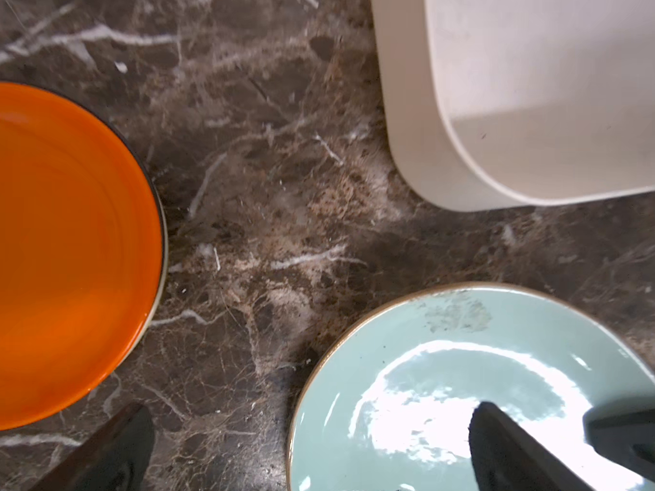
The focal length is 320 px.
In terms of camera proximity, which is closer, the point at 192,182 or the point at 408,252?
the point at 192,182

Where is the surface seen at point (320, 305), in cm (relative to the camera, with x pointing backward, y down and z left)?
(-20.0, 3.4, 0.5)

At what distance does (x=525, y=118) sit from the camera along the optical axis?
22.8cm

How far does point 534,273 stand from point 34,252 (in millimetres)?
298

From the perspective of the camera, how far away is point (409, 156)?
178 millimetres

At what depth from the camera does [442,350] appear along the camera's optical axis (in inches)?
7.30

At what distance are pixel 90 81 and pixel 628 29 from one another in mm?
365

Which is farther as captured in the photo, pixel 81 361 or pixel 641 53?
pixel 641 53

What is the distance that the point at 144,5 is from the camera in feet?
0.603

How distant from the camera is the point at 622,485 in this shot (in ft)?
0.601

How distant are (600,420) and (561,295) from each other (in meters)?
0.077

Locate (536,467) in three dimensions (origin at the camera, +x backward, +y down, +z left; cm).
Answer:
(-7.3, 4.4, -4.4)

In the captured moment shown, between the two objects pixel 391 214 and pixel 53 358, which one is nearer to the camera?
pixel 53 358

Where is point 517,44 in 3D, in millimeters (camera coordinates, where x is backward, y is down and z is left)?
(-228, -130, -130)

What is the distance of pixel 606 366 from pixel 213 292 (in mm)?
211

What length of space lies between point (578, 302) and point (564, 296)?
0.012m

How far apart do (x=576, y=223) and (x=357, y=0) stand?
8.09 inches

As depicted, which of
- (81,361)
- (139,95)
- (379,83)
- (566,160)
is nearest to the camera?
(81,361)

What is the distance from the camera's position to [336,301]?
20.1 cm

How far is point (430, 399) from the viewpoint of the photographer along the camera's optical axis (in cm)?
19.2

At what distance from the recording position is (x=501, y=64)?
22.5cm

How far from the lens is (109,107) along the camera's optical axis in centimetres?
17.9

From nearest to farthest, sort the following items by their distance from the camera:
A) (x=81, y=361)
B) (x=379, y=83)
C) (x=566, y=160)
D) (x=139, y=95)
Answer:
1. (x=81, y=361)
2. (x=139, y=95)
3. (x=379, y=83)
4. (x=566, y=160)
